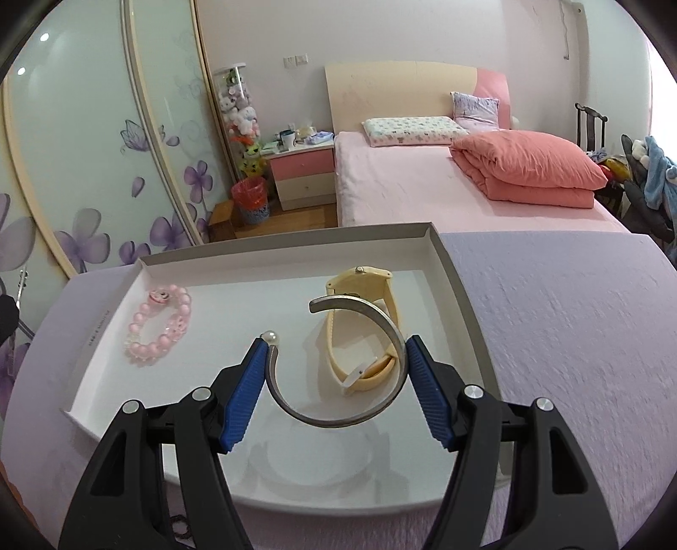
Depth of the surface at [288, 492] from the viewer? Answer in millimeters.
Approximately 106 mm.
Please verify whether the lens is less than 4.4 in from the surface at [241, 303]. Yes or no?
No.
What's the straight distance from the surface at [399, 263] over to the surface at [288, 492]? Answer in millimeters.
Approximately 197 mm.
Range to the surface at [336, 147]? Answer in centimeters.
Approximately 155 cm.
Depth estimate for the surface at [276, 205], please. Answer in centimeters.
Approximately 195 cm.
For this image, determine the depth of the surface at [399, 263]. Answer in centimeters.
Approximately 23 cm.
